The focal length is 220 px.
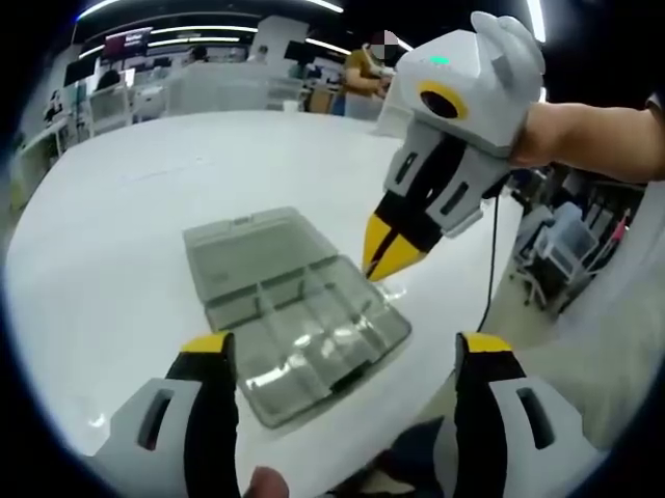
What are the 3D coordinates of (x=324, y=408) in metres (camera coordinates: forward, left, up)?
(0.161, 0.016, -0.154)

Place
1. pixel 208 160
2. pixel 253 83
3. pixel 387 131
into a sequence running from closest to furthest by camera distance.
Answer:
1. pixel 208 160
2. pixel 253 83
3. pixel 387 131

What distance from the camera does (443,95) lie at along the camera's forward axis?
0.266 ft

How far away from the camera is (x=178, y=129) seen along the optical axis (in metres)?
0.54

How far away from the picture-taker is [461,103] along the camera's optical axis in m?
0.08

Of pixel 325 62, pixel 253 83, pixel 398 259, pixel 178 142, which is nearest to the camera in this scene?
pixel 398 259

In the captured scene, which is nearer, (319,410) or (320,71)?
(319,410)

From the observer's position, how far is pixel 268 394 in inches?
6.15

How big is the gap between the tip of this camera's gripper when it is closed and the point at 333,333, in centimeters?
11.2

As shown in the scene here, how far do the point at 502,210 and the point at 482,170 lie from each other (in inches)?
39.15

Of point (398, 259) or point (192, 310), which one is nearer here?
point (398, 259)

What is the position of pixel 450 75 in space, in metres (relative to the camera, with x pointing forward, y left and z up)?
(0.068, -0.048, 0.074)

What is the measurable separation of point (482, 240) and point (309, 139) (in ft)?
2.03

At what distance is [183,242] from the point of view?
24.7 cm

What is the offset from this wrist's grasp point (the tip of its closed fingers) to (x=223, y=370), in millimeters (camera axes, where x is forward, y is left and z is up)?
(-58, 44, 0)

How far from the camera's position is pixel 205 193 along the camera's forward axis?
33.4cm

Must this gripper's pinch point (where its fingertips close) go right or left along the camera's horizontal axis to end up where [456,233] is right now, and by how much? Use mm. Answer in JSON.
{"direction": "right", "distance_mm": 80}

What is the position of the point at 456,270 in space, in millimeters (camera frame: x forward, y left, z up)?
(374, -215, -54)

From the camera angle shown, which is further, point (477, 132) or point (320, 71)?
point (320, 71)

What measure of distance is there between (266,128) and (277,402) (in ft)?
2.61

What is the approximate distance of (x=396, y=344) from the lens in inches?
7.25

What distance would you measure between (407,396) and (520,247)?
2934 millimetres

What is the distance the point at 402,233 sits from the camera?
0.15m

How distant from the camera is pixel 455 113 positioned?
89 mm

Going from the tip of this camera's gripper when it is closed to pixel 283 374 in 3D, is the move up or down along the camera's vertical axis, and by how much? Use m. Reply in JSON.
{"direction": "down", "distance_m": 0.074}

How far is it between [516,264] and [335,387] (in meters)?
3.04

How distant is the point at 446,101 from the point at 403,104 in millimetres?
1187
